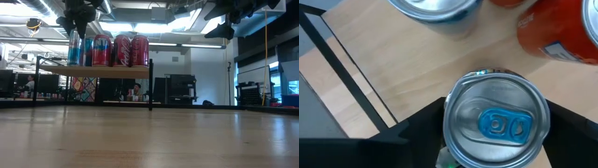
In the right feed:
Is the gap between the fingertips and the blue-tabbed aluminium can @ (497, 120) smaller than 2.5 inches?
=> Yes.
